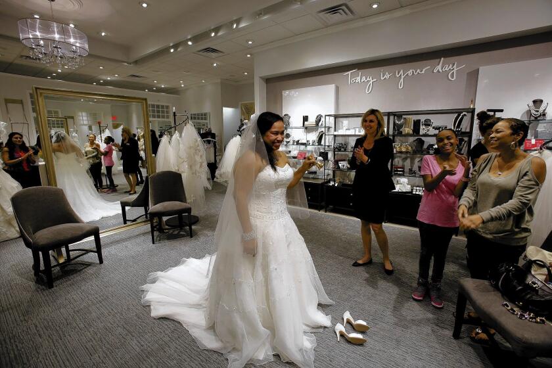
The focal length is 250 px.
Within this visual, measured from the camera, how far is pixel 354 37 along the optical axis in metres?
4.52

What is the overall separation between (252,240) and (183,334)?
3.24 ft

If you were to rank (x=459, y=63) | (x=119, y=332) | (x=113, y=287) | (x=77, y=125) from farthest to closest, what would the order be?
(x=459, y=63) → (x=77, y=125) → (x=113, y=287) → (x=119, y=332)

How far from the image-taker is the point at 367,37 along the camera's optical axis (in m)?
4.39

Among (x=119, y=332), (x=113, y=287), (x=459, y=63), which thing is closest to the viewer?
(x=119, y=332)

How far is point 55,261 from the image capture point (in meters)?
3.12

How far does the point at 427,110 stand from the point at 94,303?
507 centimetres

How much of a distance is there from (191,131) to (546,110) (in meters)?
5.52

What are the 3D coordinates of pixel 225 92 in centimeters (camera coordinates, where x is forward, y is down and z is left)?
(928, -337, 185)

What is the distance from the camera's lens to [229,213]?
1.86 meters

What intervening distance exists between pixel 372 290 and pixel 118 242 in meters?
3.47

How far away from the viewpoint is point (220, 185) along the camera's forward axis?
7.88m

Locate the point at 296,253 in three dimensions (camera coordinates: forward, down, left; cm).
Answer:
(197, 55, -16)

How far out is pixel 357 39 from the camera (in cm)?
450

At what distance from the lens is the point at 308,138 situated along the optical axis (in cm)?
562

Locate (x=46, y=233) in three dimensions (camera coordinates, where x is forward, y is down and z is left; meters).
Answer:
(2.65, 0.52, 2.41)

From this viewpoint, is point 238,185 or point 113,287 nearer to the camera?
point 238,185

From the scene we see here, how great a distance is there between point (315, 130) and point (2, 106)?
16.9 feet

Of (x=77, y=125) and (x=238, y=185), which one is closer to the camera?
(x=238, y=185)

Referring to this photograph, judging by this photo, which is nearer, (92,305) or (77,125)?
(92,305)

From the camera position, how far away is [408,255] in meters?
3.25

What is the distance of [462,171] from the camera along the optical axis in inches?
83.4

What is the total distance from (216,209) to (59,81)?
3.16 meters
